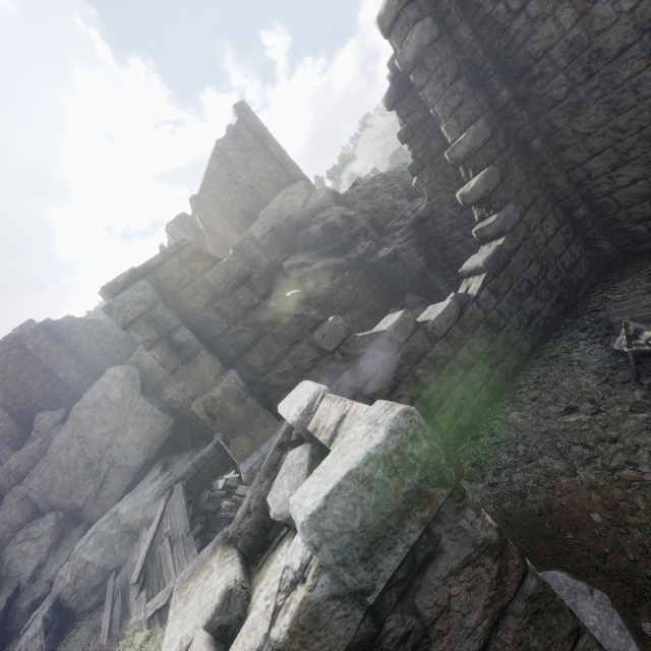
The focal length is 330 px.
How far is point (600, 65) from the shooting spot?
6215mm

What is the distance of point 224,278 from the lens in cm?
531

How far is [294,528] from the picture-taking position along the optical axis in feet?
5.06

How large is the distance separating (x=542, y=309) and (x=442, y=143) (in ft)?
18.3

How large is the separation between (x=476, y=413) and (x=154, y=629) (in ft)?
30.1

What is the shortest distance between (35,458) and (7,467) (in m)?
1.71

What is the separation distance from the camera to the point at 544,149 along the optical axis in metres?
7.64

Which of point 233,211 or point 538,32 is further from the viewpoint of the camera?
point 233,211

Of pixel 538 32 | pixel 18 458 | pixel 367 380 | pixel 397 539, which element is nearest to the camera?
pixel 397 539

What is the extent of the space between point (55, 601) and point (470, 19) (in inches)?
848

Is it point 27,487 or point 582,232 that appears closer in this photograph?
point 582,232

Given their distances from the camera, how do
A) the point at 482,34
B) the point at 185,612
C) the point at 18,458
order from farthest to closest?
the point at 18,458, the point at 482,34, the point at 185,612

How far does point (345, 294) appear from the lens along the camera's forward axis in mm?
16922

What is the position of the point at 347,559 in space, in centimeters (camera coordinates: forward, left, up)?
(87, -6, -63)

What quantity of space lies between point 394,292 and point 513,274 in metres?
10.1

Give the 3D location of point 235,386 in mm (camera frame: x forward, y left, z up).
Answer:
(4730, 1308, -880)

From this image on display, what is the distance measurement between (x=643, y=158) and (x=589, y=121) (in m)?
1.30

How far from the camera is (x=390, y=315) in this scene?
6898 mm

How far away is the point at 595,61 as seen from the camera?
245 inches

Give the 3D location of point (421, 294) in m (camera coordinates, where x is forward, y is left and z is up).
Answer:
(15.70, -4.64, 1.50)

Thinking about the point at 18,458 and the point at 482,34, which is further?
the point at 18,458

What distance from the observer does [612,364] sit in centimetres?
569

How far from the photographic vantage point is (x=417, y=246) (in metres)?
12.5
